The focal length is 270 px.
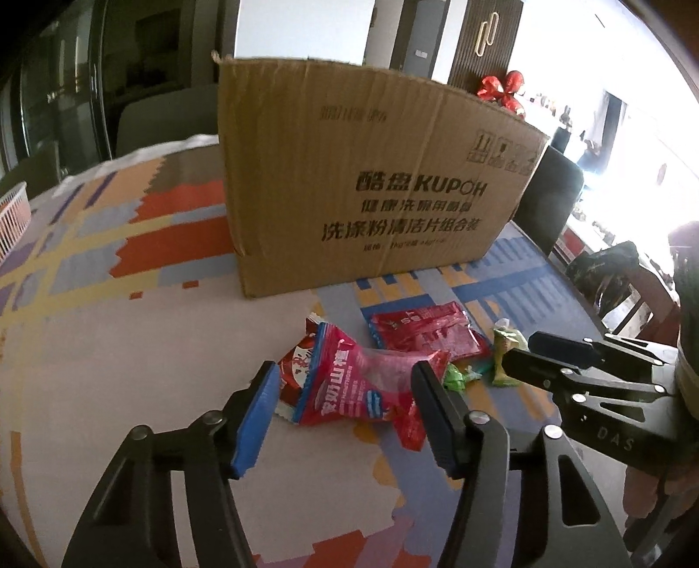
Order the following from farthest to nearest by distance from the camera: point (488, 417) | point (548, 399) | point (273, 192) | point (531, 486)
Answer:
point (548, 399)
point (273, 192)
point (488, 417)
point (531, 486)

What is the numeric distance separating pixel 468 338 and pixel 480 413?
0.103m

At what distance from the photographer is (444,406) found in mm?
80

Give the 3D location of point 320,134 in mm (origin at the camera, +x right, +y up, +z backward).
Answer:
(-12, 73, -105)

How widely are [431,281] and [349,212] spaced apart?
0.354ft

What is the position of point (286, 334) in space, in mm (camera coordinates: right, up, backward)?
(-39, -24, -169)

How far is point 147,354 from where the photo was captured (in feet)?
0.455

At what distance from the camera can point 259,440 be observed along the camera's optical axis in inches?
3.11

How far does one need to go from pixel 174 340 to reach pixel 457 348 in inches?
7.34

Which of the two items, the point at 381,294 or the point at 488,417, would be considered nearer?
the point at 488,417

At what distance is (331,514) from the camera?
10.2cm

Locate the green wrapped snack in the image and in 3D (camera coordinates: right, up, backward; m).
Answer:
(459, 376), at (0.064, -0.045, -0.138)

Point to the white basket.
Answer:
(13, 214)

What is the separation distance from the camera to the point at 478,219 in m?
0.191

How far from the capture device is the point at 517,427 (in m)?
0.142

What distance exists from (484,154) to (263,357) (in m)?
0.190

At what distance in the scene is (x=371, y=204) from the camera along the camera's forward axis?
14.9cm

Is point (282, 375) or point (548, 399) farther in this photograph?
point (548, 399)

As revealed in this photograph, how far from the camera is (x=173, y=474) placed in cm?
9.8
